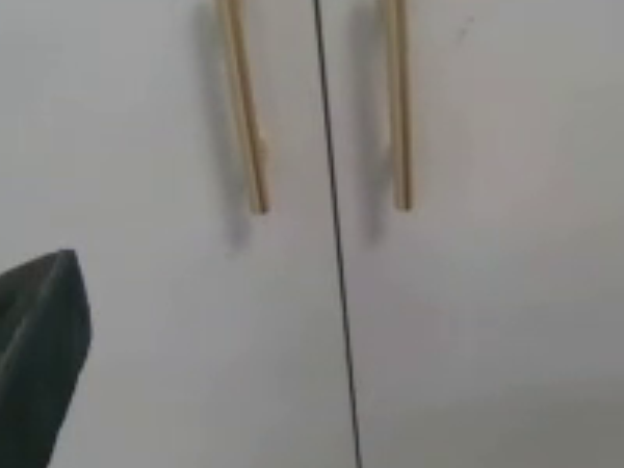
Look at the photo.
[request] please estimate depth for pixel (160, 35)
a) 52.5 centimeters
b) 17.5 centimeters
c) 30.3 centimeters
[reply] a) 52.5 centimeters
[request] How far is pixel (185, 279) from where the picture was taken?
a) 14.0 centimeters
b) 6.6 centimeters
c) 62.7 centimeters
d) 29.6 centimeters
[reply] c) 62.7 centimeters
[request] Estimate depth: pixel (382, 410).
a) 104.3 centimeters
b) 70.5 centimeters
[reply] b) 70.5 centimeters
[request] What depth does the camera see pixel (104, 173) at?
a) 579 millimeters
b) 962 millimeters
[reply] a) 579 millimeters
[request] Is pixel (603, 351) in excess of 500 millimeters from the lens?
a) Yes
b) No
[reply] a) Yes
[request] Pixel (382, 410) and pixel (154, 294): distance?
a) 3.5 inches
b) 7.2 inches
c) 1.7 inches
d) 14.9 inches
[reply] b) 7.2 inches
